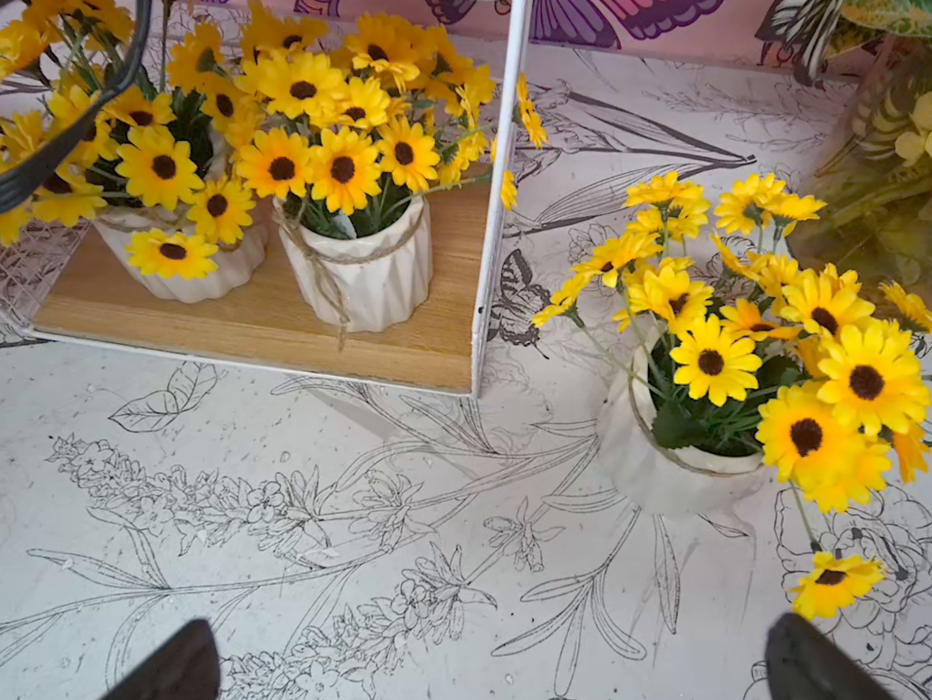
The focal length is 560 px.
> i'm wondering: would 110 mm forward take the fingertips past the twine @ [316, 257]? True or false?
false
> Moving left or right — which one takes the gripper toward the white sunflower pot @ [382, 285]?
left
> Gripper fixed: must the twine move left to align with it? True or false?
false
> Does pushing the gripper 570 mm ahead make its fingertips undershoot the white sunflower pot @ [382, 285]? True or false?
false
